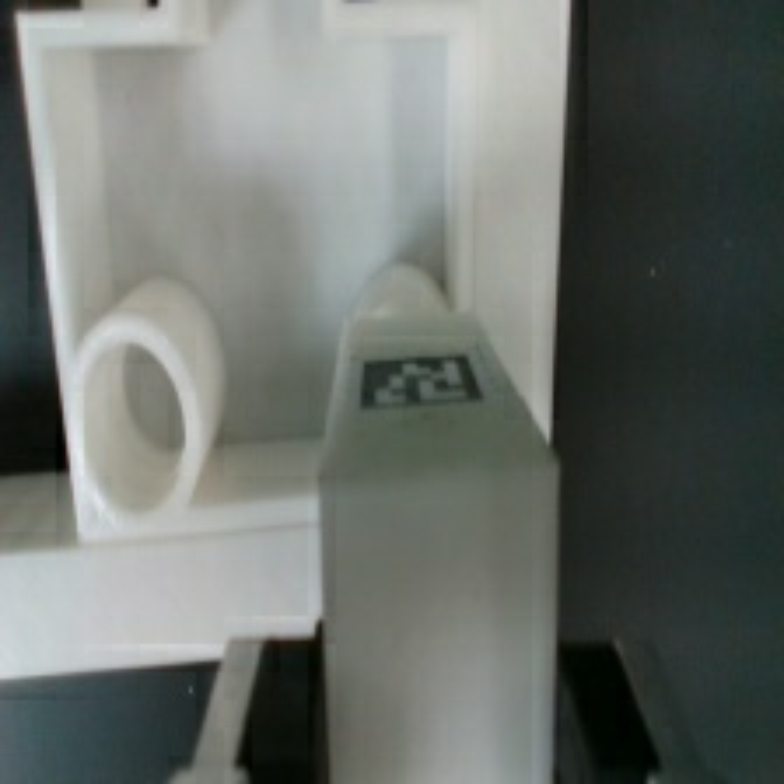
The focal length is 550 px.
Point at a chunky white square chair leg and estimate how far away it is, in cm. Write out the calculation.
Position in the image: (439, 579)
Endpoints: (323, 547), (554, 547)
Size in pixels = 554 − 323 = 231 px
Real size ≈ 3.0 cm
Distance = focal length × real size / size in pixels = 550 × 3.0 / 231 = 7.1 cm
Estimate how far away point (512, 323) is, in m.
0.143
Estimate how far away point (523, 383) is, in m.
0.146
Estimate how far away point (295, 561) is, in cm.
14.9
